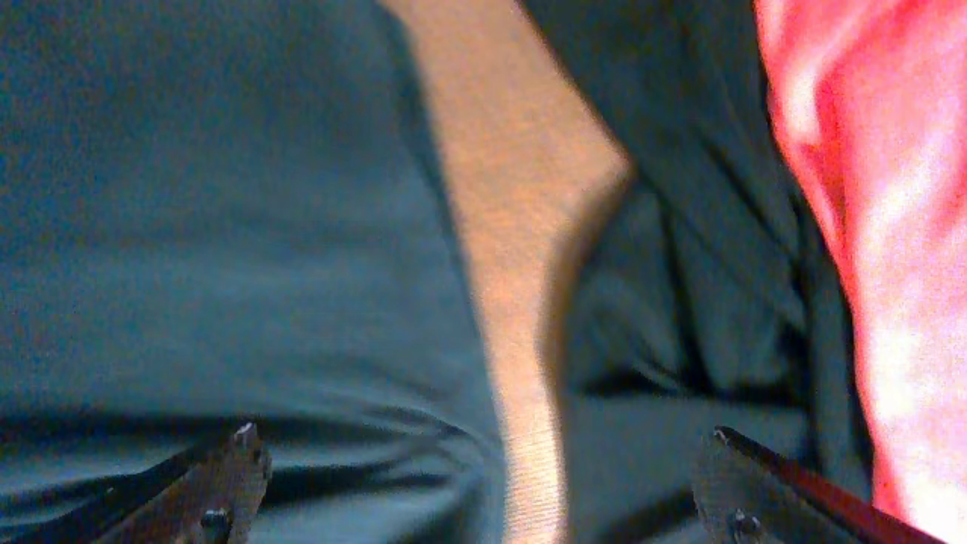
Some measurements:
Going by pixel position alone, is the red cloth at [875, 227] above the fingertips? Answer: Yes.
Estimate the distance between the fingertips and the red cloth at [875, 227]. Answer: The fingertips are 17.8 centimetres from the red cloth at [875, 227].
